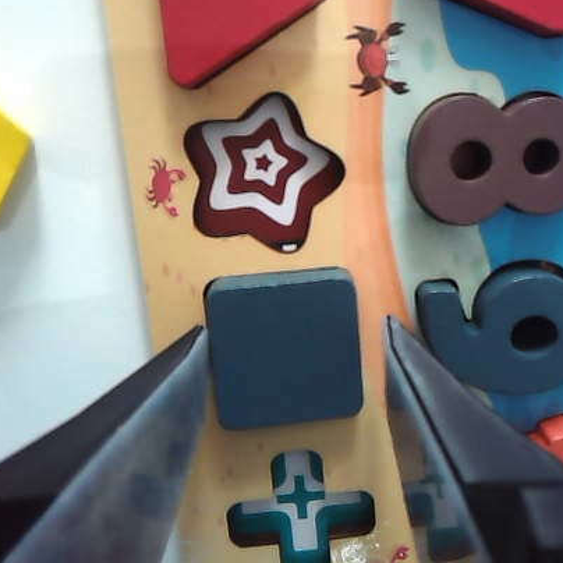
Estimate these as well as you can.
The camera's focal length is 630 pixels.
- Let me know whether the star cut-out @ [264, 166] exceeds 0.01m in width.
A. No
B. Yes
- B
- please estimate depth for the cross cut-out @ [301, 506]
A. 0.074m
B. 0.315m
C. 0.036m
D. 0.152m
- D
